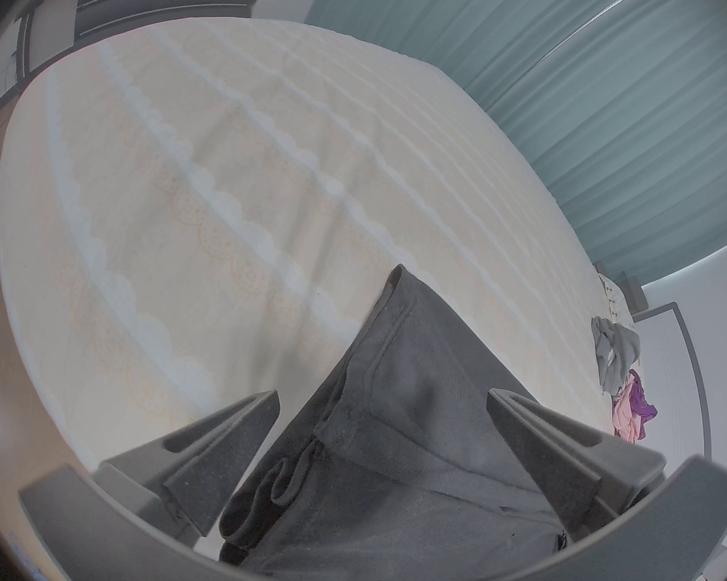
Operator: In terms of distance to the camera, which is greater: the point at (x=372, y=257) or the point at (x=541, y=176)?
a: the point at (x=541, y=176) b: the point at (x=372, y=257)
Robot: a
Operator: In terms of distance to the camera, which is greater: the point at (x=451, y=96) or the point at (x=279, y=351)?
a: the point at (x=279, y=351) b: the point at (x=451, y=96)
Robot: b
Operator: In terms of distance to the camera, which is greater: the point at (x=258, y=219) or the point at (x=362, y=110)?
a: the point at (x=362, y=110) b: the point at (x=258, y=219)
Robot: a
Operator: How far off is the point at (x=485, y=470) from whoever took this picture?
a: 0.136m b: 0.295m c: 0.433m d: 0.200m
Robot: a
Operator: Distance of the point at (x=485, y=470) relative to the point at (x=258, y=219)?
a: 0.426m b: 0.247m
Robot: b
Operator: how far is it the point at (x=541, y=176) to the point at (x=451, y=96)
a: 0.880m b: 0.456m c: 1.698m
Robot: a
